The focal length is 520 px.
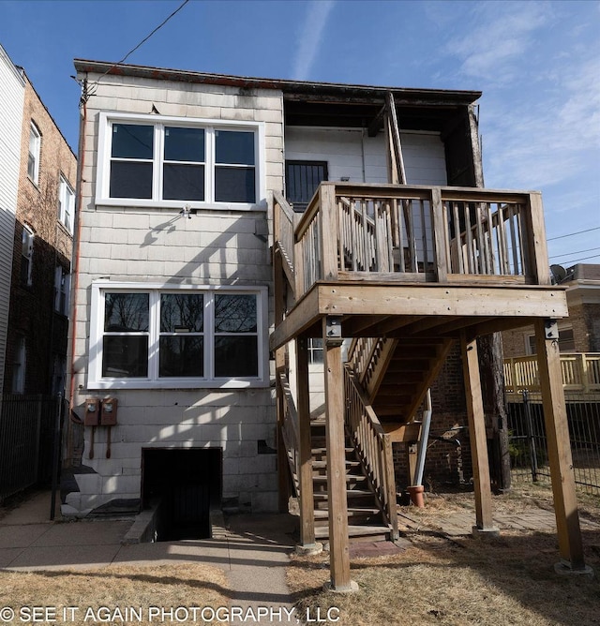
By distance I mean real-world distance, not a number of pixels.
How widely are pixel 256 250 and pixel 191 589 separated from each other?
6.06 m

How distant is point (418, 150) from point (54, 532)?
10.2 metres

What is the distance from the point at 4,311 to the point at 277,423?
301 inches

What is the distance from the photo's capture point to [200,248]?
952cm

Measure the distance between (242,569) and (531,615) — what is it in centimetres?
294

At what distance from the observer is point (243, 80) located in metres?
10.1

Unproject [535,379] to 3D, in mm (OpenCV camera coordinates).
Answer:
(7684, 2154, 16969)

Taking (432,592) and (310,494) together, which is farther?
(310,494)

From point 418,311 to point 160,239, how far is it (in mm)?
5722

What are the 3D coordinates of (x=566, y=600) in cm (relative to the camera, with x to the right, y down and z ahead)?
(238, 256, 464)

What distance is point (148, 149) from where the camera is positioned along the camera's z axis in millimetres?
9820

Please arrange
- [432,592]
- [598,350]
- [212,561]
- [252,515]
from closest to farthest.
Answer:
[432,592] → [212,561] → [252,515] → [598,350]

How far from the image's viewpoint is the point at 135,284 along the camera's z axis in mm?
9164

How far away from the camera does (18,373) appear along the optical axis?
13094 millimetres

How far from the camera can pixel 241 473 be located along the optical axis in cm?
887

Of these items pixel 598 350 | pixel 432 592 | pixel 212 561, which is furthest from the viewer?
pixel 598 350

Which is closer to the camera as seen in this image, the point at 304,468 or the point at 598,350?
the point at 304,468

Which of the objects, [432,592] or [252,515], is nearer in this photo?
[432,592]

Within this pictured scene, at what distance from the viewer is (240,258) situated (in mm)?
9602

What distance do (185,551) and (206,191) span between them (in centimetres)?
625

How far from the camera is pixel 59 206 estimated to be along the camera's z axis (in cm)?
1595

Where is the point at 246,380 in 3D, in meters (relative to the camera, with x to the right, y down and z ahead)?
(-0.95, 1.18, 9.20)

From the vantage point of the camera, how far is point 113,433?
8703mm
